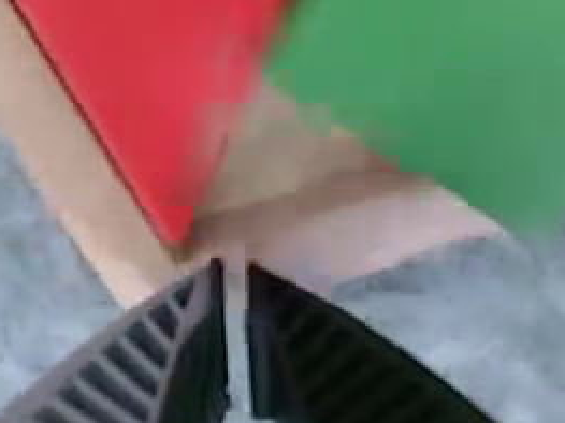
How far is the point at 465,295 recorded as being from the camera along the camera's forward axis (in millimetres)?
136

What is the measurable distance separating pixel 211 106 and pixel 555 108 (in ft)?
0.12

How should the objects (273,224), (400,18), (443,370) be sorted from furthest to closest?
1. (443,370)
2. (273,224)
3. (400,18)

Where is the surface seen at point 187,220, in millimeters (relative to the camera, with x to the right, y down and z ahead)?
(-11, 1, 118)

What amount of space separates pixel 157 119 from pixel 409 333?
53 millimetres

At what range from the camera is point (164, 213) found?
116 millimetres

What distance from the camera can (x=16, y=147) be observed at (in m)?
0.11

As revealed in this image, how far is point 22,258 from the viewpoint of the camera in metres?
0.13

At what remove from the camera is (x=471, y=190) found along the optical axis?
10.8 cm

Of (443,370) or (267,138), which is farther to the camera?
(443,370)

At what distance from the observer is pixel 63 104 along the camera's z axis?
0.10m

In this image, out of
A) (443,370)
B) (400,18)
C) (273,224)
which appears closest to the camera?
(400,18)

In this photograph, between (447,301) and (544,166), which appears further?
(447,301)

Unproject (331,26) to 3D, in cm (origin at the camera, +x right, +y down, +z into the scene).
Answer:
(0.5, -1.8, 9.5)

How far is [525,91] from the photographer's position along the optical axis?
0.327 ft

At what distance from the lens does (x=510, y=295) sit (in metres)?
0.14

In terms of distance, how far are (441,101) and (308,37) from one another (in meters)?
0.02

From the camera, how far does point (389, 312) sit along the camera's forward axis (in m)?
0.14

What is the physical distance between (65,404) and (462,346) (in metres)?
0.07

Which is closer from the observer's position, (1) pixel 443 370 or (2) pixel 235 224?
(2) pixel 235 224

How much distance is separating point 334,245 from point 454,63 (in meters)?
0.03

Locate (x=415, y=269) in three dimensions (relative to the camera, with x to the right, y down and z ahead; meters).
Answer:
(0.018, 0.008, 0.133)
